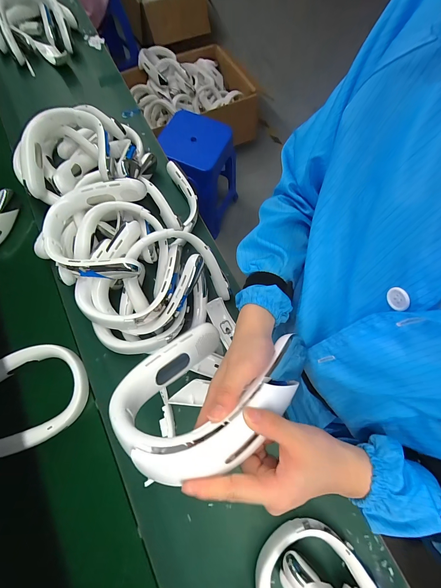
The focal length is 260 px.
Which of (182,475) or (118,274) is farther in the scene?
(118,274)

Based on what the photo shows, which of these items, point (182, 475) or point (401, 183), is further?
point (182, 475)

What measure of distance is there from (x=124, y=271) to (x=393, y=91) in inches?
16.68

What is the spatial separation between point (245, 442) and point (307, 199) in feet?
0.93

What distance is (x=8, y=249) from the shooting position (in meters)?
0.70

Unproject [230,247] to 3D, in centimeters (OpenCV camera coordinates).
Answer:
(6.9, -33.3, 187.5)

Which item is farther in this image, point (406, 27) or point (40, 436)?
point (40, 436)

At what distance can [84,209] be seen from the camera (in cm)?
58.7

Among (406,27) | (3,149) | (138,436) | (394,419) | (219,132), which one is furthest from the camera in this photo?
(219,132)

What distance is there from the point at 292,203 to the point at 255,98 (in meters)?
1.73

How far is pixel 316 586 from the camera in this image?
40.2cm

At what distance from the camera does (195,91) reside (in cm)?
160.4

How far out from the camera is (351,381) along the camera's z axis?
26.5cm

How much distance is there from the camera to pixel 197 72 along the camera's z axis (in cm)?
166.5

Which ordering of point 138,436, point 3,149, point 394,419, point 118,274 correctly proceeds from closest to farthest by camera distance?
1. point 138,436
2. point 394,419
3. point 118,274
4. point 3,149

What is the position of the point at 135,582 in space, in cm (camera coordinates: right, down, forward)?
(-15.8, 53.5, 49.0)

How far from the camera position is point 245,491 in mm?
212

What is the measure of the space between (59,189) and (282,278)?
54.0cm

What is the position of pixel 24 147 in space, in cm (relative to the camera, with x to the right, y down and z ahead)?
(-45.3, -33.8, 60.9)

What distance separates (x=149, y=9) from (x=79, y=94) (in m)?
1.36

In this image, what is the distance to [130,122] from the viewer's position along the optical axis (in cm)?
78.6

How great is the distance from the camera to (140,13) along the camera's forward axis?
177.3 cm

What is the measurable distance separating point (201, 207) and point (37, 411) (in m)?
1.38
